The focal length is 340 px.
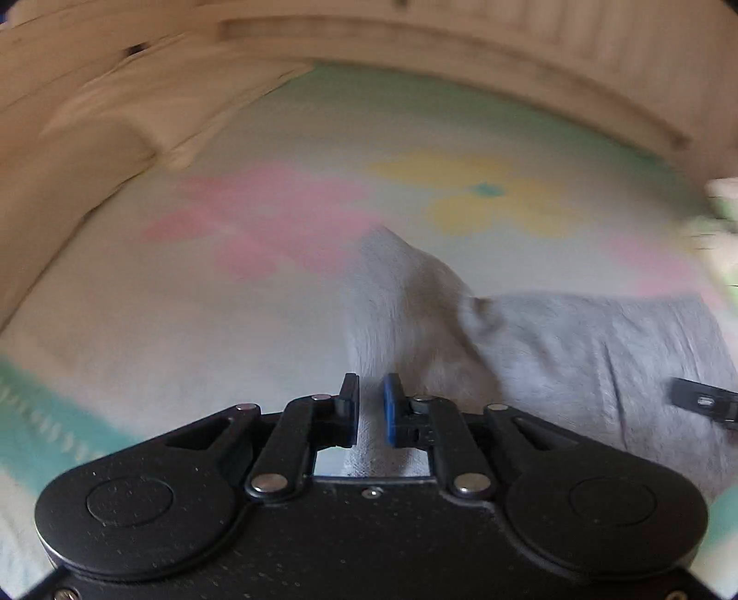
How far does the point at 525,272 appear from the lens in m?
0.403

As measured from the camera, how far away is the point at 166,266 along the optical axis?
324 mm

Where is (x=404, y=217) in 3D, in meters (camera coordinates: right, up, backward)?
(0.041, 0.119, -0.437)

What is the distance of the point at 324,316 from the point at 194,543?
27.4cm

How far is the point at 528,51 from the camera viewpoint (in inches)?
33.59

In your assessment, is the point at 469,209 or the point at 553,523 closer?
the point at 553,523

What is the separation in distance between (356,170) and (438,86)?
0.784m

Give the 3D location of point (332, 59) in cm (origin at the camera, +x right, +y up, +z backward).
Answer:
(-14.1, 86.5, -96.3)

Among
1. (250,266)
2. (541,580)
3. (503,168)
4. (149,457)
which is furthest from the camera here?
(503,168)

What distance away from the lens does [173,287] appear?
1.008 ft

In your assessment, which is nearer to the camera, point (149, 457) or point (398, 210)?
point (149, 457)

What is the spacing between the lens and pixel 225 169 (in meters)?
0.471

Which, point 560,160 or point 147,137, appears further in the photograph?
point 560,160

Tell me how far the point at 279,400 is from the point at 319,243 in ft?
0.632

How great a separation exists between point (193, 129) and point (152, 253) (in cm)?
34.8

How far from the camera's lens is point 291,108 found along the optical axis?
694mm

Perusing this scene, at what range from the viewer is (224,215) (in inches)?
15.51

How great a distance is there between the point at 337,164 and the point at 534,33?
0.975m

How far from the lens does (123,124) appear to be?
0.415 metres

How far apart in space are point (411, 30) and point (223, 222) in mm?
1016

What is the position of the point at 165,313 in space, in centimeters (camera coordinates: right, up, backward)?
(-19.7, -0.4, -28.7)

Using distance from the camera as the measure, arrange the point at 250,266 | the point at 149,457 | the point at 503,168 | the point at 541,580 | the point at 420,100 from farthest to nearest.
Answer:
the point at 420,100
the point at 503,168
the point at 250,266
the point at 149,457
the point at 541,580

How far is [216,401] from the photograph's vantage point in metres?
0.242
